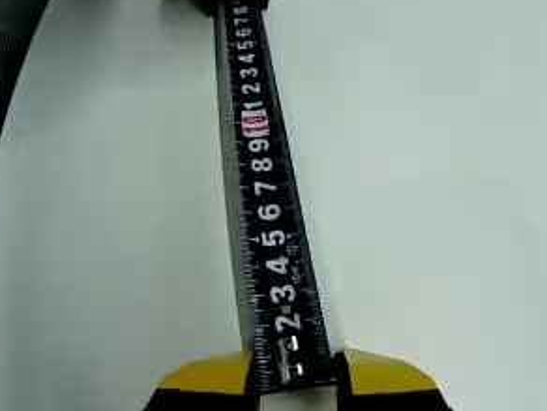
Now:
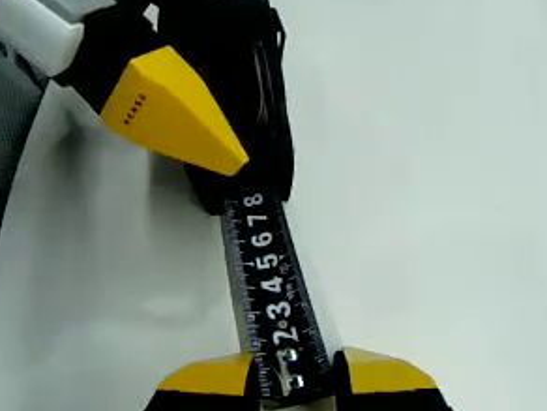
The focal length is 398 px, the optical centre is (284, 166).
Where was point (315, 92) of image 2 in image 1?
out of view
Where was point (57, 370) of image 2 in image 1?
[72, 132]
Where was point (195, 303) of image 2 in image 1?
[191, 77]
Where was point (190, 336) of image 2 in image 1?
[184, 98]
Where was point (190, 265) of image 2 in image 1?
[189, 54]
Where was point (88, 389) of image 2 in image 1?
[97, 141]
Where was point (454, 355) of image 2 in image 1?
[387, 124]
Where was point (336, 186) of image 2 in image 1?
[307, 11]
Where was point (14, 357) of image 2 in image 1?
[35, 131]
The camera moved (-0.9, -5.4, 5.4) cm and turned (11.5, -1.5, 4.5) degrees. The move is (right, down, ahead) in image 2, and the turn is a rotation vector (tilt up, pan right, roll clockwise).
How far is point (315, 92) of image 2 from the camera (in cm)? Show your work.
Match in image 1: out of view, so can't triangulate
Estimated depth ≈ 21.9 cm
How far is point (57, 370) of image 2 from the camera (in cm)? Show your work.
Match in image 1: (72, 132)
Lens distortion: too large to triangulate
Estimated depth ≈ 12.4 cm
